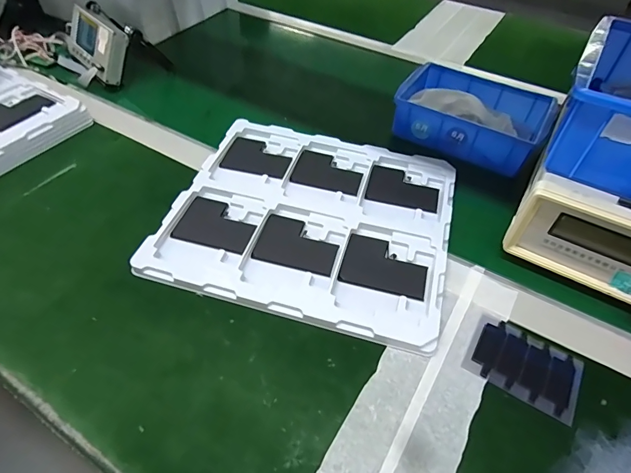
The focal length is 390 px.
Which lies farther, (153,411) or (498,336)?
(498,336)

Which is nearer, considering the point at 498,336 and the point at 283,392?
the point at 283,392

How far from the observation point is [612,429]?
0.326 metres

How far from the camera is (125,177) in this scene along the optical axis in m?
0.504

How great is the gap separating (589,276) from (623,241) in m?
0.053

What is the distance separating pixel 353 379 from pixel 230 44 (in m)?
0.824

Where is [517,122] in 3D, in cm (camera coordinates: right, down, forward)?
(29.8, -16.7, 58.0)

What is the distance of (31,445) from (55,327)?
1.006 meters

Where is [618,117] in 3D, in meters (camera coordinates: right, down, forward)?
(0.248, -0.098, 0.324)

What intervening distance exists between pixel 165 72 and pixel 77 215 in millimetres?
347

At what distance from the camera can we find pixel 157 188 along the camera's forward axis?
0.497 metres

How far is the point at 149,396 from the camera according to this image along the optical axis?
0.333 metres

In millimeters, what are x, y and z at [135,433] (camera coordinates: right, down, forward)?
(-144, 158, 316)

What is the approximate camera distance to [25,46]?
722 mm

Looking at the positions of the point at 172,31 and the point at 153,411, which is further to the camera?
the point at 172,31

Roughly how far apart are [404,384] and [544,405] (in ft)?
0.389

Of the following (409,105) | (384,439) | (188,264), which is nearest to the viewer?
(384,439)

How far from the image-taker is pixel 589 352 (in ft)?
1.207

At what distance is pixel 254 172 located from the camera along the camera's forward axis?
1.696 ft

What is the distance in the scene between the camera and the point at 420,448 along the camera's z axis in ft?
1.038

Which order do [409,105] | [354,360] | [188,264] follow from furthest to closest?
[409,105], [188,264], [354,360]

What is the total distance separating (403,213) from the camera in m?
0.472

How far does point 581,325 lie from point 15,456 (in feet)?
4.457
